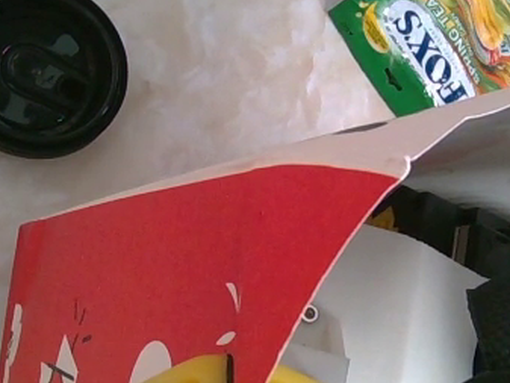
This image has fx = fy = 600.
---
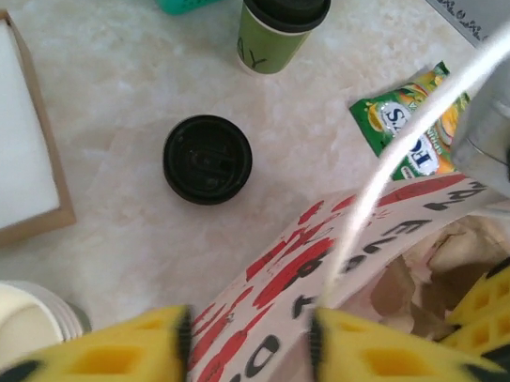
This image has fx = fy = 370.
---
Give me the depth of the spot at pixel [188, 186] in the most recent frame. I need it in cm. 36.6 cm
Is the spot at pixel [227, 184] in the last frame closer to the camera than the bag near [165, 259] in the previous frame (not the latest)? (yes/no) no
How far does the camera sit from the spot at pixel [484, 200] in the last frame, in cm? 12.5 cm
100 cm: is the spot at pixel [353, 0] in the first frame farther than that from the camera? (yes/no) no
